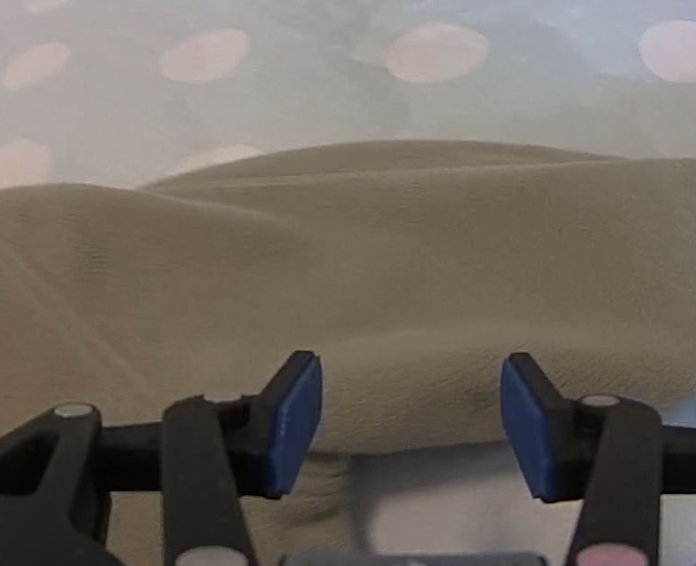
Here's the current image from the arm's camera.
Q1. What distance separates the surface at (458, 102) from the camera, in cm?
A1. 43.0 cm

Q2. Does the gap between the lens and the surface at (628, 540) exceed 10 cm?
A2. no

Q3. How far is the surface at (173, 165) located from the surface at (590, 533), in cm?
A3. 41.6 cm

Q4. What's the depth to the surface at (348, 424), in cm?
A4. 25.9 cm

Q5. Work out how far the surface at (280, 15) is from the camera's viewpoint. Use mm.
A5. 533 mm

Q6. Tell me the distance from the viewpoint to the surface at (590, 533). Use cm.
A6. 6.5 cm

